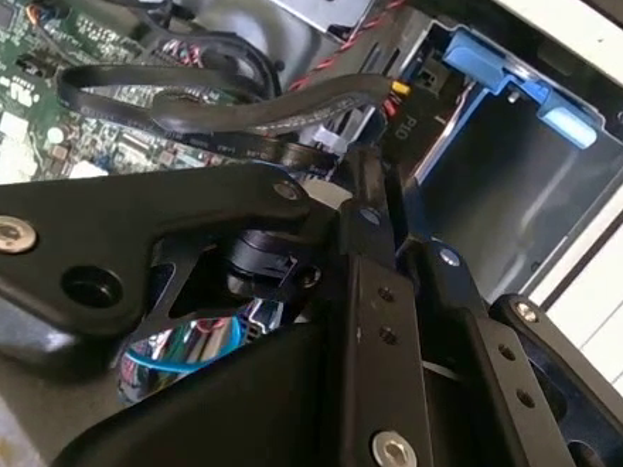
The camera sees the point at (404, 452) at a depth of 6.8 cm.
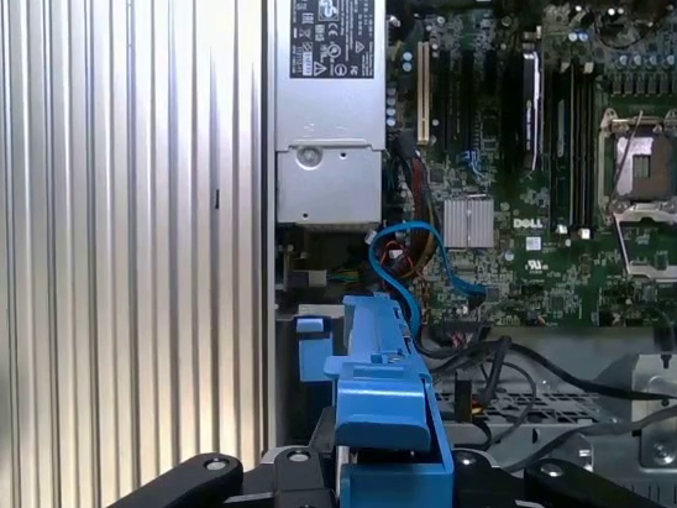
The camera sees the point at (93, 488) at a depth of 44.7 cm.
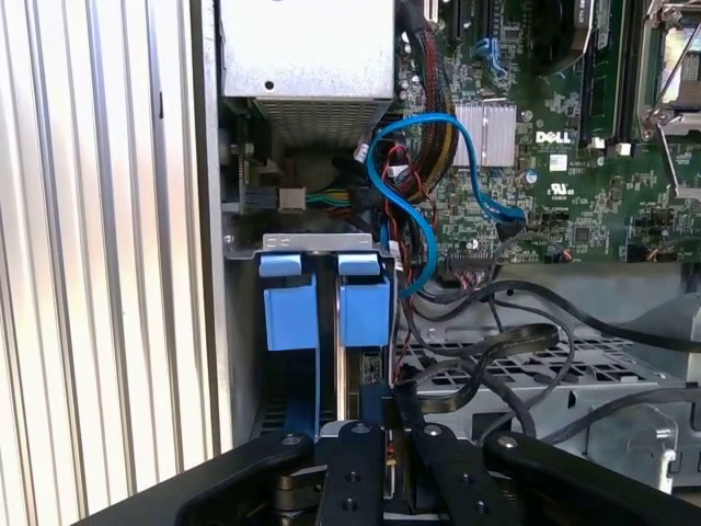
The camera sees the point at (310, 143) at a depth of 26.9 cm.
